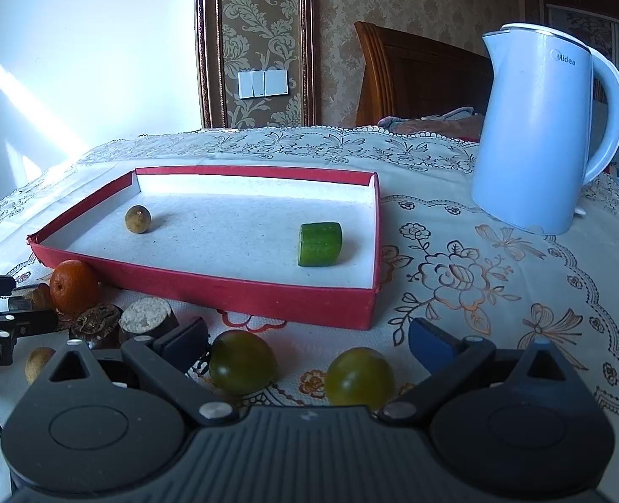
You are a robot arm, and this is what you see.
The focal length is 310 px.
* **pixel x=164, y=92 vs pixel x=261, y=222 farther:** Pixel x=164, y=92
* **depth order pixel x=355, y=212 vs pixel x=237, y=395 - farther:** Pixel x=355, y=212
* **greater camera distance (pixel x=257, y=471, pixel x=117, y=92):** Pixel x=117, y=92
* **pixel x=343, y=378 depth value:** 0.125 metres
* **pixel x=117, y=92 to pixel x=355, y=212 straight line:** 0.879 metres
